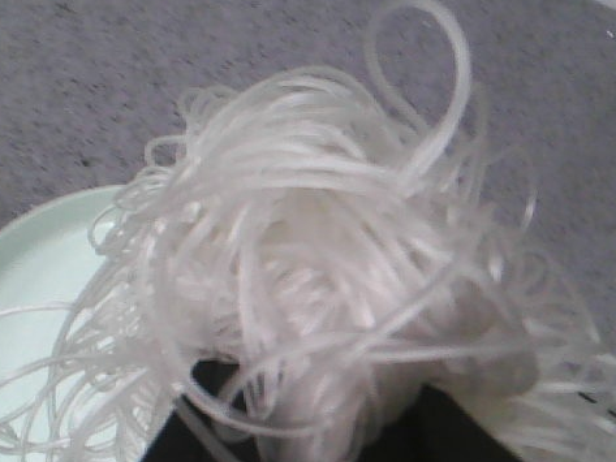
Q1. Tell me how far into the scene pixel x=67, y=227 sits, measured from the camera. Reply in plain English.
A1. The camera is 342 mm from pixel x=67, y=227.

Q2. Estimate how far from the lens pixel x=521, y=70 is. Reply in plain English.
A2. Looks like 451 mm.

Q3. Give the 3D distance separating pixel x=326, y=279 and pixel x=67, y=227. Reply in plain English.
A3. Close to 267 mm.

